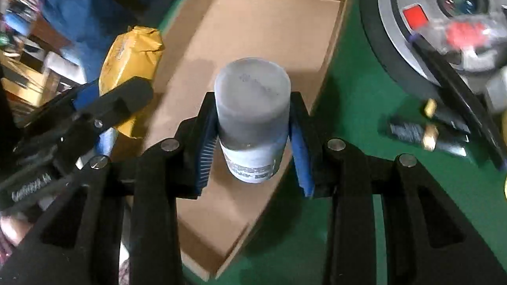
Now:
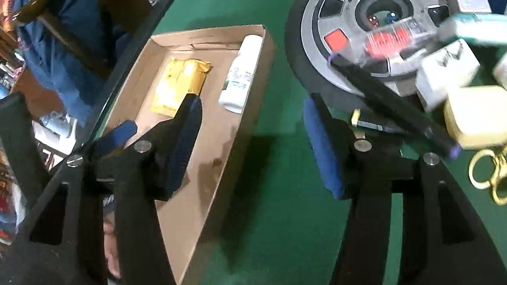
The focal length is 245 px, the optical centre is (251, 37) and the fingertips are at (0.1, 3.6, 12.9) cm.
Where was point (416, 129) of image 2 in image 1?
[483, 133]
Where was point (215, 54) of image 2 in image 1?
out of view
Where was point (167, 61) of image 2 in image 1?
out of view
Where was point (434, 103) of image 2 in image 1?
[498, 109]
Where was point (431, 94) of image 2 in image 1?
[500, 102]
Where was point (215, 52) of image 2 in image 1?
out of view
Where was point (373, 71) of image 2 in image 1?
[450, 61]
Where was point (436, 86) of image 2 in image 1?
out of view
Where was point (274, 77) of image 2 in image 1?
[345, 39]
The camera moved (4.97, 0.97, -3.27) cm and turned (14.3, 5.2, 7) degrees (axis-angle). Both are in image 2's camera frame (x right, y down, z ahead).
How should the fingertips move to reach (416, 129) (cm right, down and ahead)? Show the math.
Same point in image 1: (483, 133)
Lens distortion: too large to triangulate
Estimated depth ≈ 13.4 cm
Right of the camera ≈ 11.6 cm
Down from the camera ≈ 6.5 cm
From the fingertips = (right, down, depth) - fingertips = (11.6, 6.5, 13.4) - (0.1, 3.6, 12.9) = (11.5, 2.9, 0.5) cm
Between the fingers? no
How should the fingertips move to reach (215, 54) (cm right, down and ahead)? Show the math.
Same point in image 1: out of view, so can't triangulate
Estimated depth ≈ 30.6 cm
Right of the camera = (x - centre x) × depth / focal length = (215 - 251) × 30.6 / 245 = -4.5 cm
Down from the camera = (y - centre y) × depth / focal length = (54 - 37) × 30.6 / 245 = 2.1 cm
From the fingertips = (right, down, depth) - fingertips = (-4.5, 2.1, 30.6) - (0.1, 3.6, 12.9) = (-4.6, -1.5, 17.7) cm
Between the fingers? no
